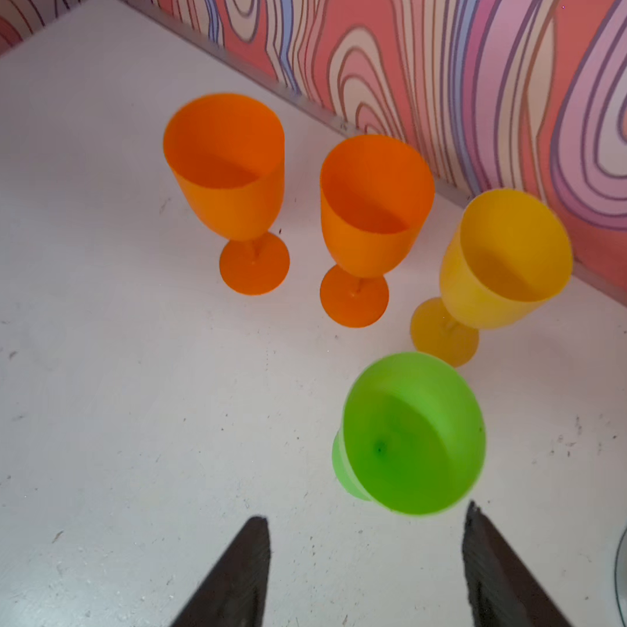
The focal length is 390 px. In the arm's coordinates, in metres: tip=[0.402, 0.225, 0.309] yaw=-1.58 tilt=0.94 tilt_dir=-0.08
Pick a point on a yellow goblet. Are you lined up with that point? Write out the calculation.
Yellow goblet: at (508, 256)
Spot straight below the gripper: (325, 530)
Error right in the image ≈ 0.137 m
Error up in the image ≈ 0.181 m
Image right, in the arm's axes = (cos(yaw), sin(yaw)) = (cos(-1.58), sin(-1.58)) = (-0.009, -1.000)
Image up, in the arm's axes = (-sin(yaw), cos(yaw)) = (1.000, -0.009)
Move = error right × image right + error up × image up = 0.137 × (-0.009, -1.000) + 0.181 × (1.000, -0.009) = (0.180, -0.139) m
New position = tip + move = (0.402, 0.225) + (0.180, -0.139) = (0.582, 0.086) m
Distance to move = √(0.180² + (-0.139)²) = 0.227 m
Lined up (within 0.02 m)? 0.227 ≥ 0.02, so no
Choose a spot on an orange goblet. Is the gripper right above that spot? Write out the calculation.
Orange goblet: at (376, 176)
Spot straight below the gripper: (325, 530)
Error right in the image ≈ 0.031 m
Error up in the image ≈ 0.236 m
Image right, in the arm's axes = (cos(yaw), sin(yaw)) = (cos(-1.58), sin(-1.58)) = (-0.009, -1.000)
Image up, in the arm's axes = (-sin(yaw), cos(yaw)) = (1.000, -0.009)
Move = error right × image right + error up × image up = 0.031 × (-0.009, -1.000) + 0.236 × (1.000, -0.009) = (0.236, -0.033) m
New position = tip + move = (0.402, 0.225) + (0.236, -0.033) = (0.638, 0.192) m
Distance to move = √(0.236² + (-0.033)²) = 0.238 m
Lined up (within 0.02 m)? 0.238 ≥ 0.02, so no
